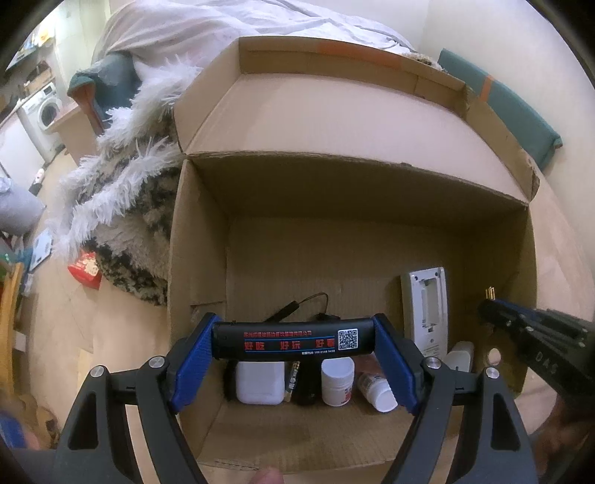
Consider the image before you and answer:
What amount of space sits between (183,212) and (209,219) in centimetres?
4.1

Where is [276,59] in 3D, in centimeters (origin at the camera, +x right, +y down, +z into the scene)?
(-2.0, -21.0, 18.2)

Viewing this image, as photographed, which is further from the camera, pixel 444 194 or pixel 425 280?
pixel 425 280

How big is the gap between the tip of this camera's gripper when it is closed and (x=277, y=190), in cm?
8.1

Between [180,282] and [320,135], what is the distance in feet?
0.365

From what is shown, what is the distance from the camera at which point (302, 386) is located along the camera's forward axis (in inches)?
6.91

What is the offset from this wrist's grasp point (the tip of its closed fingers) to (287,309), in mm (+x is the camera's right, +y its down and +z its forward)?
(-6, 13, 63)

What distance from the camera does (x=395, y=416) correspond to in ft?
0.462

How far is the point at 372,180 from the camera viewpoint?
0.131m

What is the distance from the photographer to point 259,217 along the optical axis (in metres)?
0.208

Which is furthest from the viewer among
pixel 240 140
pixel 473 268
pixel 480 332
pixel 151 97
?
pixel 473 268

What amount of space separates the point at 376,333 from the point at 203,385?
116 mm

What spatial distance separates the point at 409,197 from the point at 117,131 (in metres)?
0.318

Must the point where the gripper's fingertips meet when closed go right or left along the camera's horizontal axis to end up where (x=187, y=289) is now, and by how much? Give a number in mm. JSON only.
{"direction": "left", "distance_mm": 59}

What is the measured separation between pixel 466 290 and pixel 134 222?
0.354 meters

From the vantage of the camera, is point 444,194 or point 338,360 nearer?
point 444,194

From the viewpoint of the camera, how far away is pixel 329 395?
0.163 m

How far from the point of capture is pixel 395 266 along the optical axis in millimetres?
209

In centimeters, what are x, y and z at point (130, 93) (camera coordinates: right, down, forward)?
(-31.8, -30.8, 27.1)

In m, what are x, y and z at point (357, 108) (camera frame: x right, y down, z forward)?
(0.048, -0.112, 0.147)

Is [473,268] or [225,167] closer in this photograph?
[225,167]

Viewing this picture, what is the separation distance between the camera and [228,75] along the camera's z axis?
15.7cm

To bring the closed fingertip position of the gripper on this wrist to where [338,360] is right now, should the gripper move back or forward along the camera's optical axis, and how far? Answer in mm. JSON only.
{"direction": "forward", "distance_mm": 37}

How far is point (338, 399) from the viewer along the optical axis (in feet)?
0.533

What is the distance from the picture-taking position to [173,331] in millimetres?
95

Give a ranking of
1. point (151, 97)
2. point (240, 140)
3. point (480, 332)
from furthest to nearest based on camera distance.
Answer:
point (480, 332) → point (151, 97) → point (240, 140)

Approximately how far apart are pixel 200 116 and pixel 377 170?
11.6 centimetres
